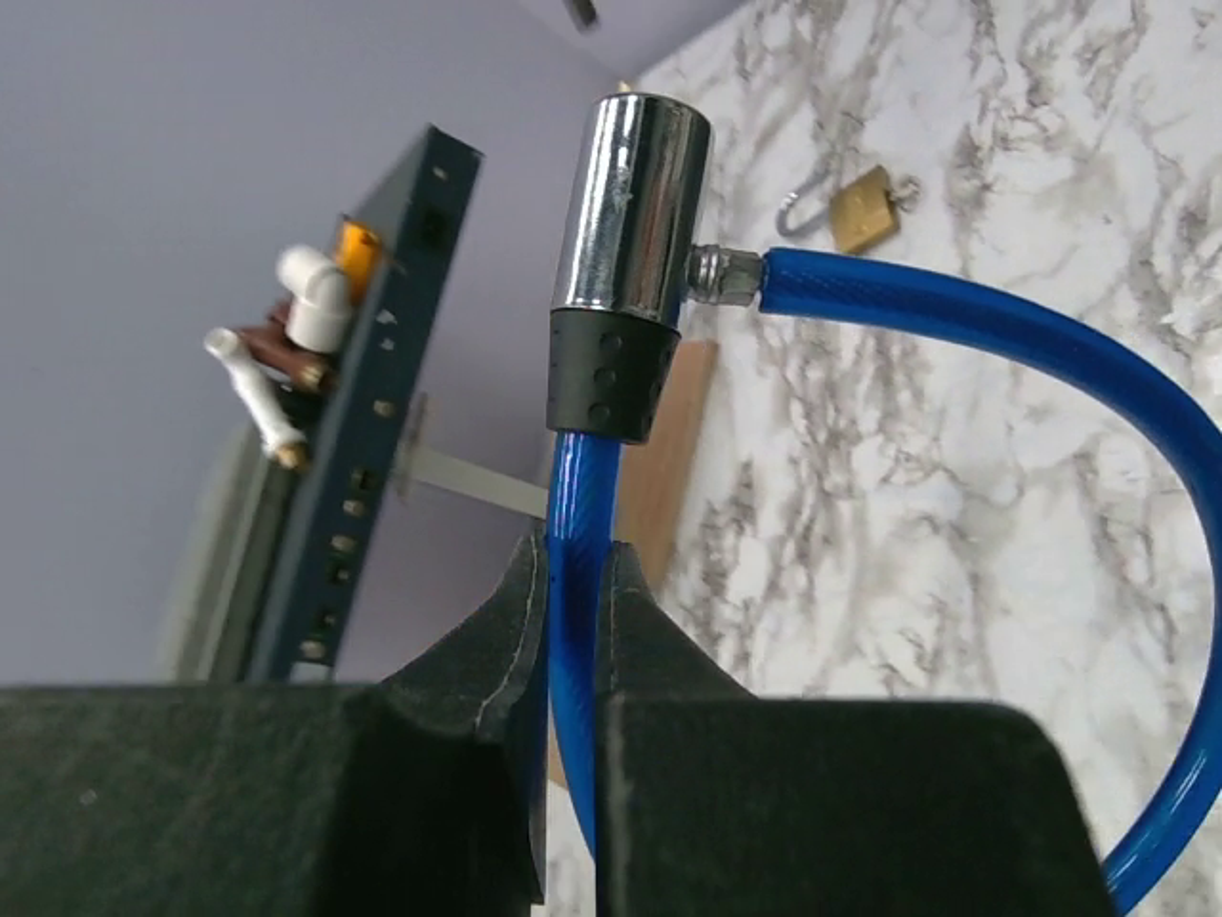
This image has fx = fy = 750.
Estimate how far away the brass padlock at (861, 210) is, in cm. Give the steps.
True size: about 5.8 cm
Edges: (828, 219), (894, 203)
Size in the image = sqrt((894 - 828)^2 + (219 - 203)^2) = 68 px
Depth = focal length * true size / size in the image = 750 * 5.8 / 68 = 64.0 cm
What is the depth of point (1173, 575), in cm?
38.9
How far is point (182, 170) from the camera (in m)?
0.693
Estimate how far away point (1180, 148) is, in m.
0.447
